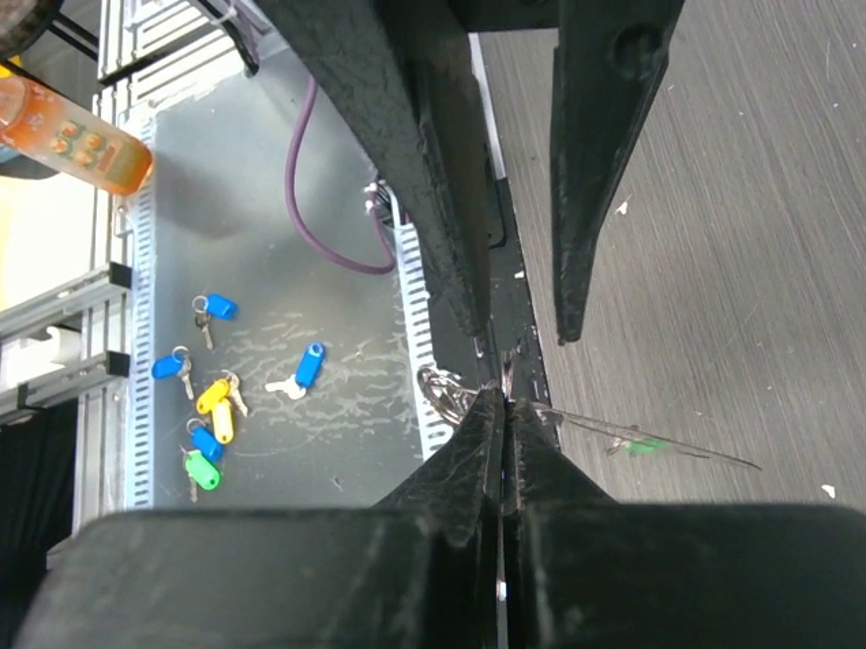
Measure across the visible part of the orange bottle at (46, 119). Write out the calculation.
Physical size ≈ 7.6 cm
Edges: (28, 156), (59, 95)
Apparent size = √((59 − 28)² + (156 − 95)²) = 68 px
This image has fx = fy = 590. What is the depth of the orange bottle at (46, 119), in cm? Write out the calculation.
Distance from the camera = focal length × physical size ÷ apparent size = 590 × 7.6 ÷ 68 = 65.9 cm
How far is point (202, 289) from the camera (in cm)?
68.7
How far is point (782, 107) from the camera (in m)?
0.496
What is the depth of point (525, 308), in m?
0.539
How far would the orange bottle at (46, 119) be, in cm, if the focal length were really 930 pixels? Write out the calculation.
Distance from the camera = focal length × physical size ÷ apparent size = 930 × 7.6 ÷ 68 = 103.9 cm
